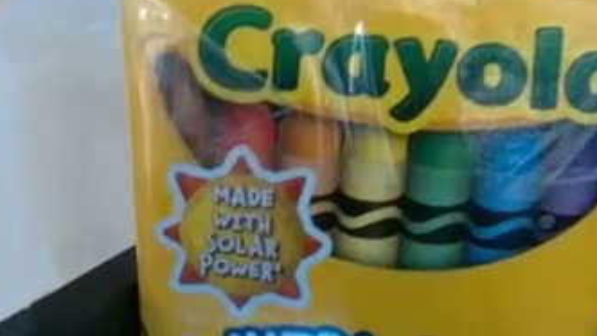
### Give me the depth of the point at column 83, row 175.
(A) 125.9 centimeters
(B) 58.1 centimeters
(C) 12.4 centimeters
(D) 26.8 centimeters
D

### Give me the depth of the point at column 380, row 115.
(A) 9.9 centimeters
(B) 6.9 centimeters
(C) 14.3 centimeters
B

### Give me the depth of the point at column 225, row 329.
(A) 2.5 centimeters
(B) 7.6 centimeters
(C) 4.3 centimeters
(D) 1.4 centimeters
B

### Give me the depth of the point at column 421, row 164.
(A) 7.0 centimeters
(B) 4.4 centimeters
A

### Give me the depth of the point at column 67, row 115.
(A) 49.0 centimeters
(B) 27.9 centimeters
B

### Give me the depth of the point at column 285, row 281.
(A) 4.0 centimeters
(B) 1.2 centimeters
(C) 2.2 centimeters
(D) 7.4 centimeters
D

